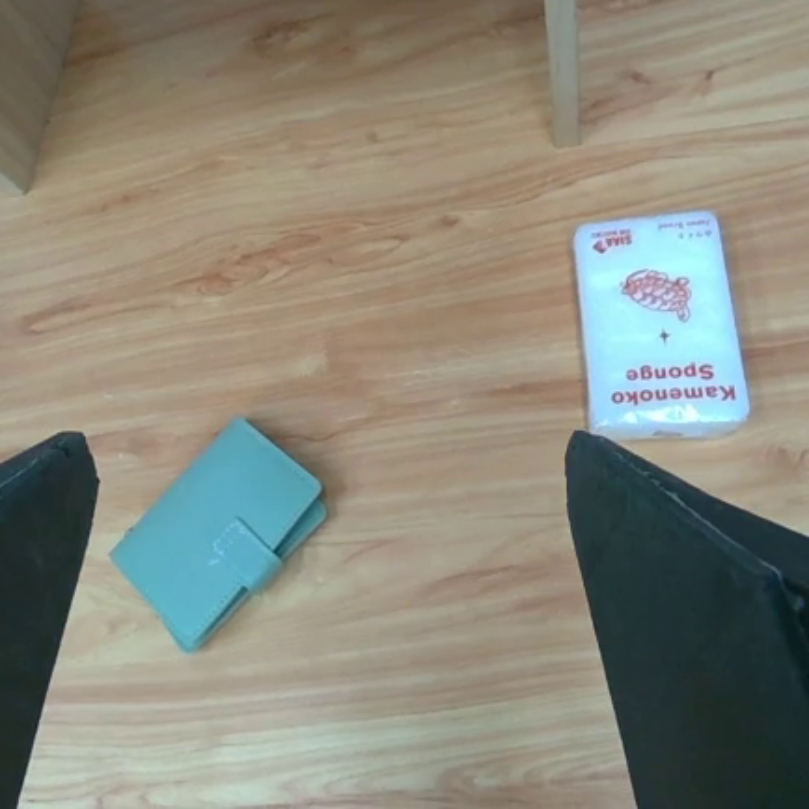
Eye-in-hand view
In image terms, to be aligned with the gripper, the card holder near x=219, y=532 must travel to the right.
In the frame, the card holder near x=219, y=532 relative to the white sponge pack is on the left.
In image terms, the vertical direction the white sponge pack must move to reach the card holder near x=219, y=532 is down.
